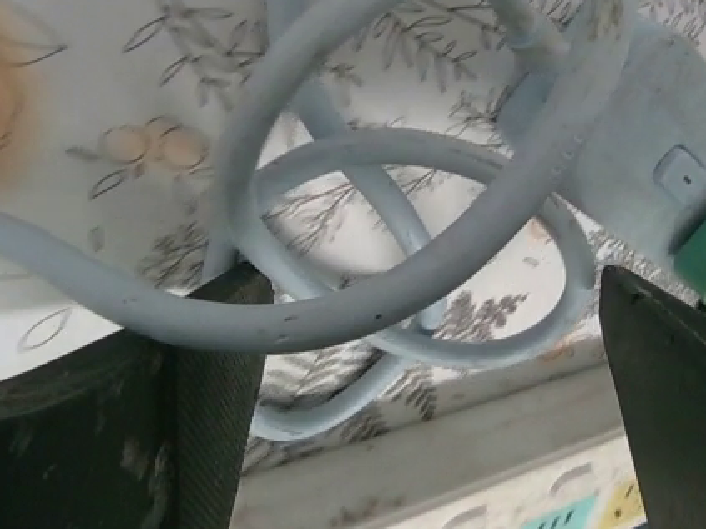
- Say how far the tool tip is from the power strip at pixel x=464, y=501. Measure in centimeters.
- 8.7 centimeters
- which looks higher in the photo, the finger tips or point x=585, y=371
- the finger tips
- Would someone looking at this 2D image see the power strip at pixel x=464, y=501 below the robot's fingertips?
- yes
